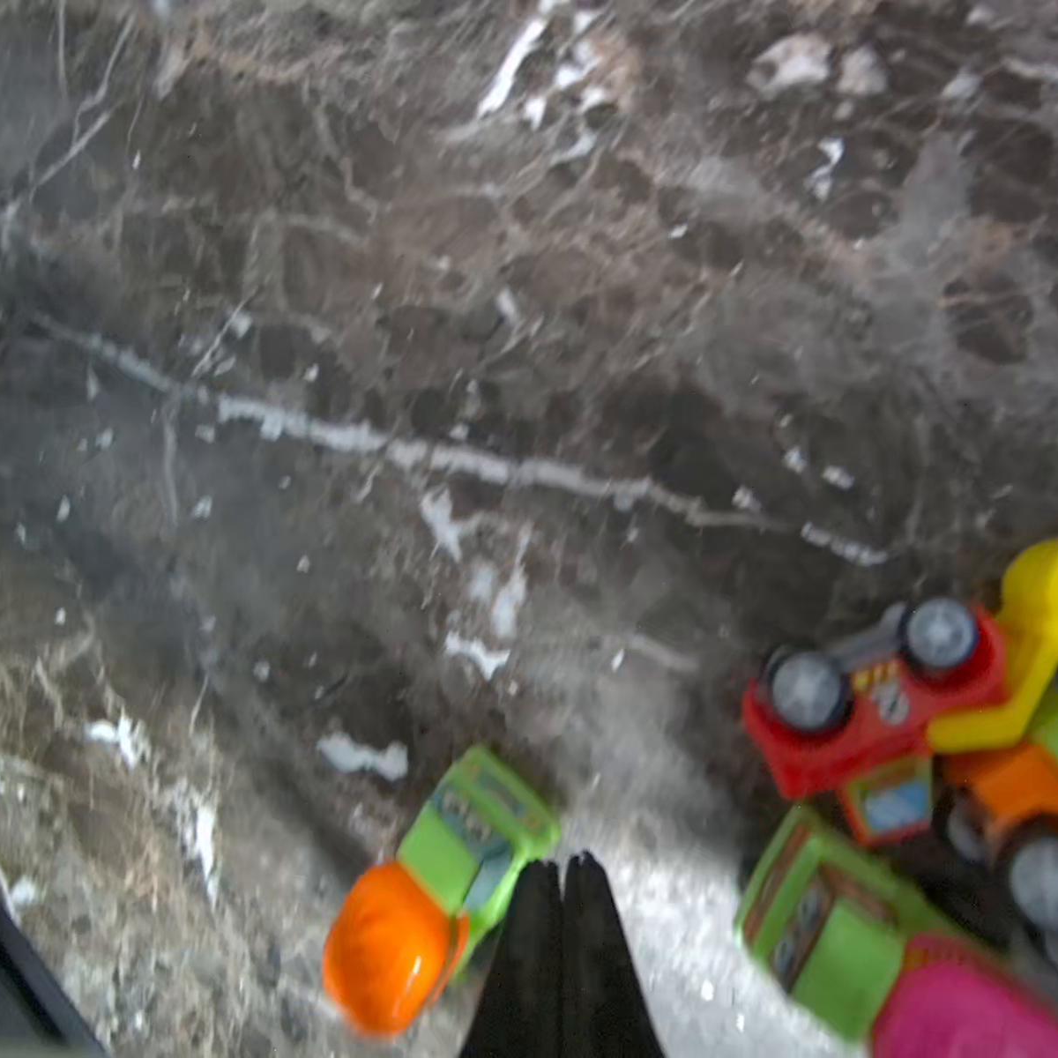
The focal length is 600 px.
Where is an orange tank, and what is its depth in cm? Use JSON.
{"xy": [394, 942], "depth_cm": 12.0}
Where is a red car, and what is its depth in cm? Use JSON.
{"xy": [840, 707], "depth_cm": 9.9}
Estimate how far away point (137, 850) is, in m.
0.197
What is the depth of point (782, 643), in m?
0.131
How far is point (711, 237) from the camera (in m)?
0.140
